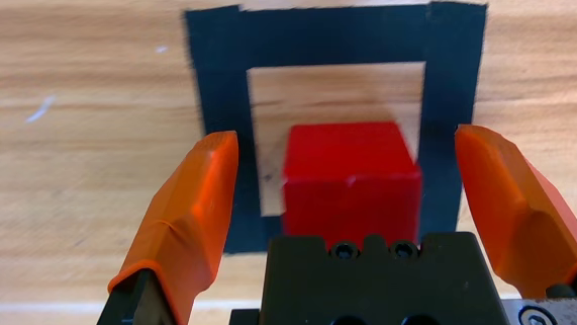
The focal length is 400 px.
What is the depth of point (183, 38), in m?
0.137
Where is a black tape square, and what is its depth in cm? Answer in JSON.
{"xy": [339, 35], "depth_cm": 13.7}
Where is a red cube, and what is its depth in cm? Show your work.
Pixel: (351, 179)
Edges: (284, 183), (419, 183)
Span in pixels = 419 - 284 = 135 px
Real span ≈ 3.9 cm
Distance = focal length * real span / span in pixels = 400 * 3.9 / 135 = 11.6 cm
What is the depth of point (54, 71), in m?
0.141
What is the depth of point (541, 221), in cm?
9.1
